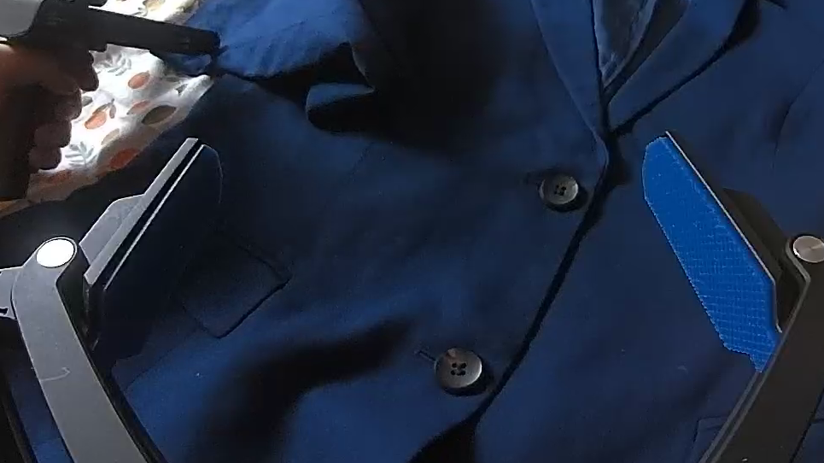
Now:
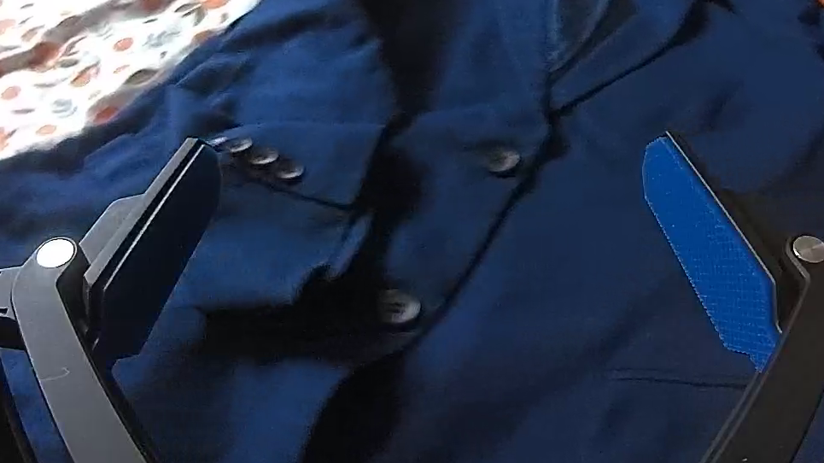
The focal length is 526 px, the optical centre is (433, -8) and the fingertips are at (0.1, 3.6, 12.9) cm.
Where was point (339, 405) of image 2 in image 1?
out of view
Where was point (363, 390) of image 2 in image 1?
out of view
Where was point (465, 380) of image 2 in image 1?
[546, 447]
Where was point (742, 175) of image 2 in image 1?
[816, 184]
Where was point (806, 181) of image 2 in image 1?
out of view
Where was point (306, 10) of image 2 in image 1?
[332, 35]
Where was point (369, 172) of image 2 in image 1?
[416, 215]
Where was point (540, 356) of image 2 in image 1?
[626, 412]
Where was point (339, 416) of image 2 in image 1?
out of view
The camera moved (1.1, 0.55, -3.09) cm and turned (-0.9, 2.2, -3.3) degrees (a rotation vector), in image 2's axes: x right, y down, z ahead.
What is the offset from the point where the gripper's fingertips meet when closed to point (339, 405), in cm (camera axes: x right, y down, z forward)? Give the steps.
In image 1: out of view, so can't triangulate
Depth by eye ≈ 14.3 cm
Right of the camera ≈ -3.4 cm
Down from the camera ≈ 14.8 cm
Offset = (right, down, depth) - fingertips = (-3.4, 14.8, 14.3) - (0.1, 3.6, 12.9) = (-3.5, 11.2, 1.4) cm
Between the fingers? no
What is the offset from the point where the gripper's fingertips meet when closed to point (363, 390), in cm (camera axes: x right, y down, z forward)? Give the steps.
In image 1: out of view, so can't triangulate
Depth by eye ≈ 15.1 cm
Right of the camera ≈ -2.6 cm
Down from the camera ≈ 14.6 cm
Offset = (right, down, depth) - fingertips = (-2.6, 14.6, 15.1) - (0.1, 3.6, 12.9) = (-2.7, 11.0, 2.2) cm
Between the fingers? no
